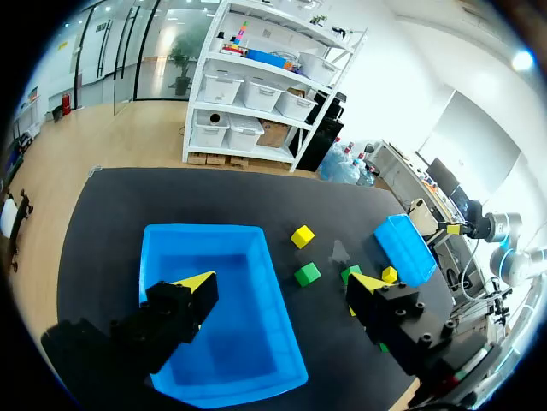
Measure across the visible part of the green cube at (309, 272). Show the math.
Real span ≈ 3.9 cm
Opposite edges: (298, 280), (317, 268)
Span in pixels = √((317 - 298)² + (280 - 268)²) = 22 px
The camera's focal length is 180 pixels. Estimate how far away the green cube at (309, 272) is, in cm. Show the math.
Distance = focal length · real span / span in pixels = 180 · 3.9 / 22 = 31.9 cm
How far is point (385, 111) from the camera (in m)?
2.19
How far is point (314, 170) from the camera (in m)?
2.06
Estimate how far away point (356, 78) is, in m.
1.72
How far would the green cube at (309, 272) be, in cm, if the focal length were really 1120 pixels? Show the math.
Distance = focal length · real span / span in pixels = 1120 · 3.9 / 22 = 198.5 cm
